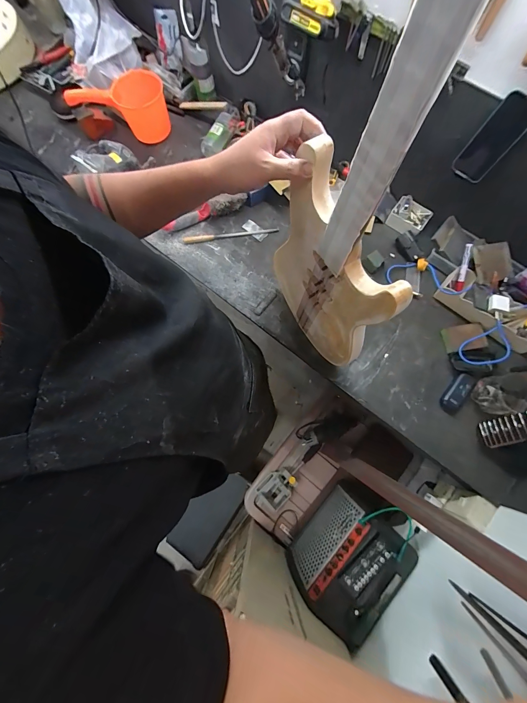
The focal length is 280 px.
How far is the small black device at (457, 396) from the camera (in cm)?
74.6
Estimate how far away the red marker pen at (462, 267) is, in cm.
76.8
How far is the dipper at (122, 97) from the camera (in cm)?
94.5
